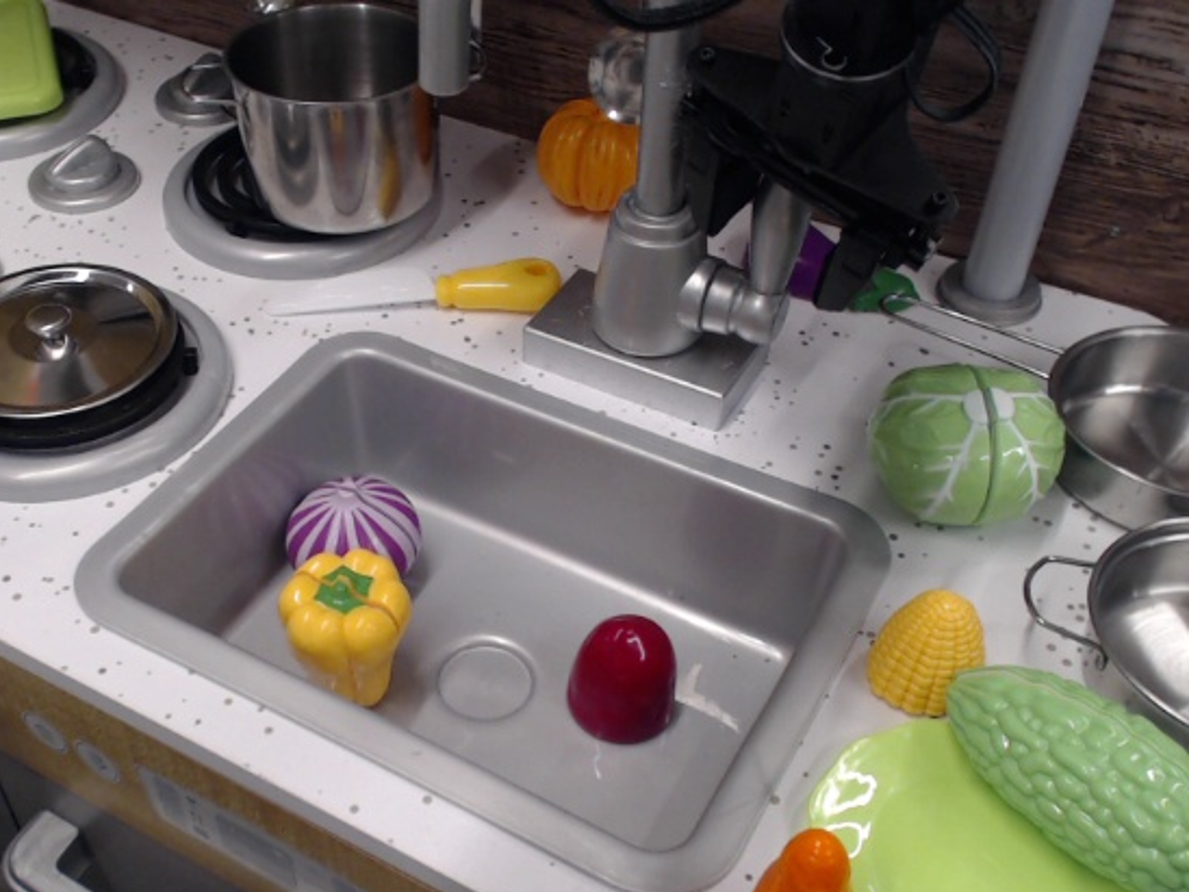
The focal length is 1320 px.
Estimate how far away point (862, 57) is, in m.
0.375
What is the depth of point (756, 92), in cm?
43.4
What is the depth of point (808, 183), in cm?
44.4
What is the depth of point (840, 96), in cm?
39.3
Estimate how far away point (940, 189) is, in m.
0.416
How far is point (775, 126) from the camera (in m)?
0.424
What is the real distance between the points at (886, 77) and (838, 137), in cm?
2.9
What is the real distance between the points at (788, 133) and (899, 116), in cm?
3.8
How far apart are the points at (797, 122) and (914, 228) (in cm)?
5.4
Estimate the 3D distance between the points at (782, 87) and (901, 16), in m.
0.048
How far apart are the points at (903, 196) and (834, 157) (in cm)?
2.5
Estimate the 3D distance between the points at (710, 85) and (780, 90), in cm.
3.5
